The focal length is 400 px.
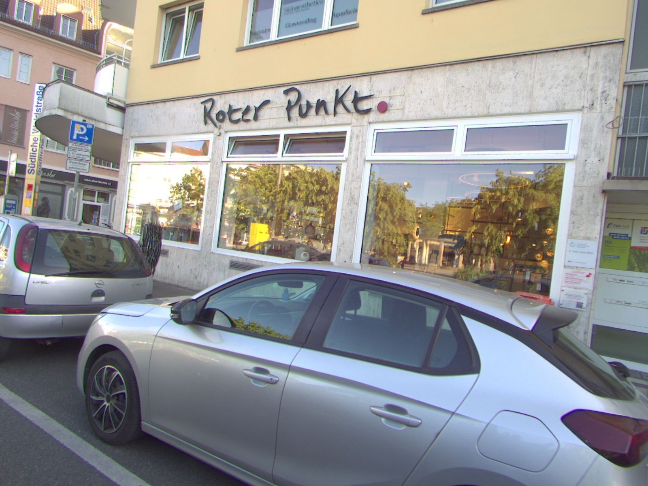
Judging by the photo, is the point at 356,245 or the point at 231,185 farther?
the point at 231,185

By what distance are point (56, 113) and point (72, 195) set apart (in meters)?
18.0

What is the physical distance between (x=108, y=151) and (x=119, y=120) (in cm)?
351

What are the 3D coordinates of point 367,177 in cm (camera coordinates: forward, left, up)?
(702, -76, 111)

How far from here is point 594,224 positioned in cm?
506

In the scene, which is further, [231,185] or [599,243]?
[231,185]

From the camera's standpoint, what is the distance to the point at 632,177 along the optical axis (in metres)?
4.77

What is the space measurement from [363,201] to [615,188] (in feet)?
12.0

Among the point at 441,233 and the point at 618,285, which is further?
the point at 441,233

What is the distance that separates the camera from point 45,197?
25.2 metres

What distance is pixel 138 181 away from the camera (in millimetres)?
11256

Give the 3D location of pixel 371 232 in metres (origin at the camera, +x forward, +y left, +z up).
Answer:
(7.35, -0.88, 0.19)

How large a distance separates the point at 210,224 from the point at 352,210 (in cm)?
366

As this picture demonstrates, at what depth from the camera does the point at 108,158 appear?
16032mm

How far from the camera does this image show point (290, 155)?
26.3ft

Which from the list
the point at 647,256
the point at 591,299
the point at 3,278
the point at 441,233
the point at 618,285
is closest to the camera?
the point at 3,278

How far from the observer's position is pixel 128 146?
36.2ft

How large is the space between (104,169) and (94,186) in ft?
4.11

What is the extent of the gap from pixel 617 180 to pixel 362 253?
3.99 meters

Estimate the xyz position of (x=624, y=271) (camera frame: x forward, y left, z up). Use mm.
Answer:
(5517, -4320, -397)

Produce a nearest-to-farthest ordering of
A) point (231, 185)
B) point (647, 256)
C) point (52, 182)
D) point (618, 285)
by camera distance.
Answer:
point (618, 285) → point (647, 256) → point (231, 185) → point (52, 182)

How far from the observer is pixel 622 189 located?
477cm

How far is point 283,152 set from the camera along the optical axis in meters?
8.16
